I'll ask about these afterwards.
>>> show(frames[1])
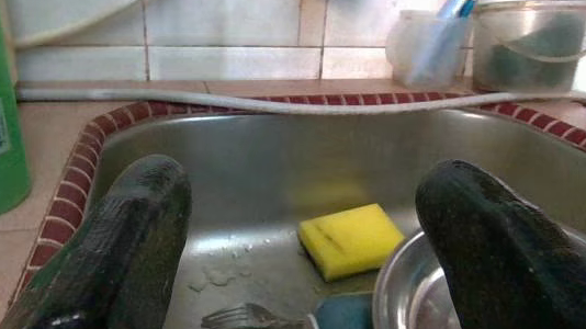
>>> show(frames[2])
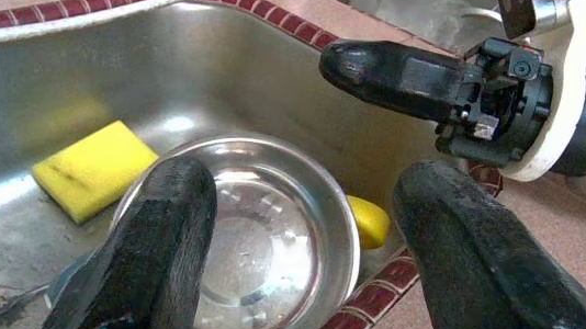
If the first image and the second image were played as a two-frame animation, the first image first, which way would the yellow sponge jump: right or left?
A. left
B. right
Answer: A
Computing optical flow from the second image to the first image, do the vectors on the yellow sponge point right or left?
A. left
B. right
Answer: B
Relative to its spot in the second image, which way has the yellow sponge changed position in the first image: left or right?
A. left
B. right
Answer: B
